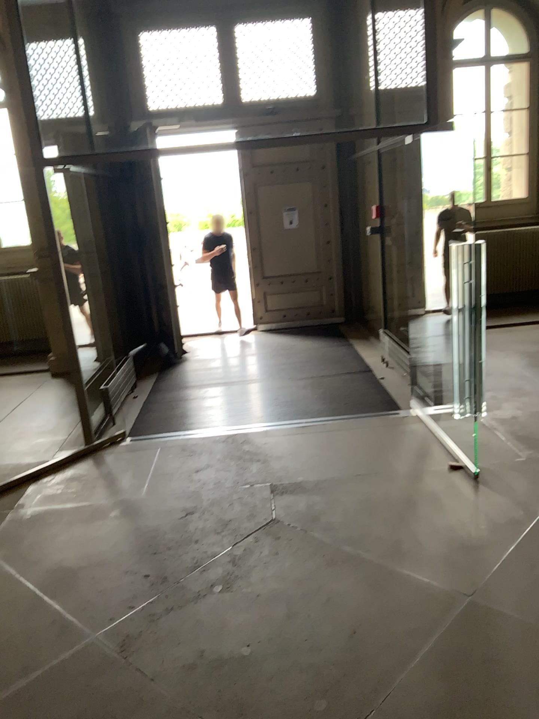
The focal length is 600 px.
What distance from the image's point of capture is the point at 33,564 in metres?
3.43

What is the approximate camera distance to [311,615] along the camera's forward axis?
2.80m

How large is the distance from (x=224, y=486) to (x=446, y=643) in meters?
1.95

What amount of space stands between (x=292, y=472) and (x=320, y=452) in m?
0.38

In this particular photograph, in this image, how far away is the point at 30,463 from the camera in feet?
15.4

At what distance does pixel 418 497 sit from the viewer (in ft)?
12.4

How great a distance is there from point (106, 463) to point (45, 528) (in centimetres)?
95

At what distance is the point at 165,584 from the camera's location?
10.3 ft

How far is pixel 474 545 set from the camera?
10.6ft

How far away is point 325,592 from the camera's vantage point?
9.68 ft

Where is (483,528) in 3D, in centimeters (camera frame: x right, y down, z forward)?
(120, 96, 338)

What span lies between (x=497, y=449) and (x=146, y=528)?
255cm

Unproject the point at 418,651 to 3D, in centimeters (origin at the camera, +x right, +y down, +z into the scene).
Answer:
(62, 124, 252)

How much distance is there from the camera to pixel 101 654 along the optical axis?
2.68 metres

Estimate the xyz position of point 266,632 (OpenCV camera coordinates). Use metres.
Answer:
(-0.02, 1.25, 2.72)

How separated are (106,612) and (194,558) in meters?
0.55

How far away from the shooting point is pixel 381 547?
3.28 m
